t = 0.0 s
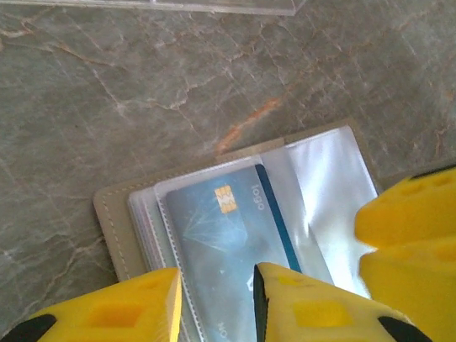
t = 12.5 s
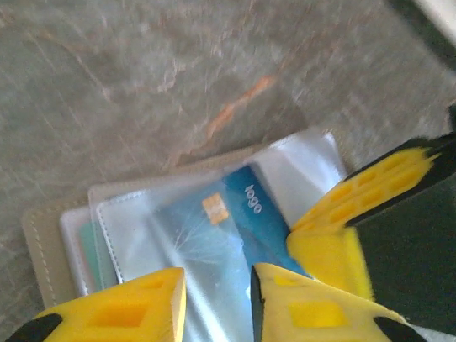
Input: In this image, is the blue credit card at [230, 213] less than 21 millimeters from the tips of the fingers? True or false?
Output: False.
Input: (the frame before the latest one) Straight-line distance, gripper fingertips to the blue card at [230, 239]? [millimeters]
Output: 44 millimeters.
